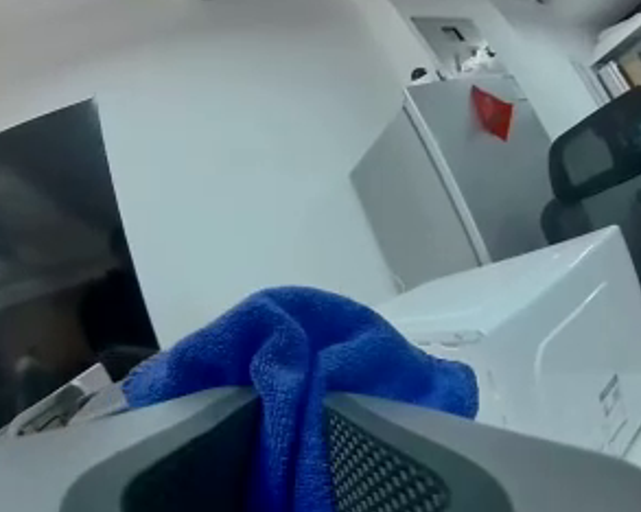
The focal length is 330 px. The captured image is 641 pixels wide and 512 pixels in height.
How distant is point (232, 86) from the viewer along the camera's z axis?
1.314 metres

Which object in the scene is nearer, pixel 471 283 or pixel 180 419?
pixel 180 419

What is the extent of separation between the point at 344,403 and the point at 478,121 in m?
1.000

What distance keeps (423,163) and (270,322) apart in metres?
0.897

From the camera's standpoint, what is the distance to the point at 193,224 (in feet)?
3.815

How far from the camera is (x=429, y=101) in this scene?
85.2cm

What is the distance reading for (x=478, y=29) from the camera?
4.995 ft

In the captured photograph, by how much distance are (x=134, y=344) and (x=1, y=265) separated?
1.153ft

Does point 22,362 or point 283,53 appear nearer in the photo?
point 22,362

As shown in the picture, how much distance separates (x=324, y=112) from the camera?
1.392m

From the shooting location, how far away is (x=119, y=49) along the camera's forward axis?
121.4 cm

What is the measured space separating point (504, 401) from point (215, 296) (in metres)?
1.023

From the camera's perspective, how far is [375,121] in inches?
56.92

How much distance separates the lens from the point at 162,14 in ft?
4.290

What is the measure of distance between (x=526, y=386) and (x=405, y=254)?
91.9 cm

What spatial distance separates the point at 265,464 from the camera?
102mm

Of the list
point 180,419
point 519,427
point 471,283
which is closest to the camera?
point 180,419

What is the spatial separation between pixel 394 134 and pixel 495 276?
2.195 feet

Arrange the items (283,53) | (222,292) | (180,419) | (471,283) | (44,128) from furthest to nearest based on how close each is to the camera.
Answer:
(283,53) > (222,292) > (44,128) > (471,283) > (180,419)

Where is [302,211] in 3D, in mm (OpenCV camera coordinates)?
(-68, -175, 1277)

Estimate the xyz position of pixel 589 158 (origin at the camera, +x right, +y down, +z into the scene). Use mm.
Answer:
(662, -224, 667)

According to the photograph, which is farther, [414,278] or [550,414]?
[414,278]

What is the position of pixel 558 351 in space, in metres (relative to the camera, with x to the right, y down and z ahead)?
(0.226, 0.093, 0.276)
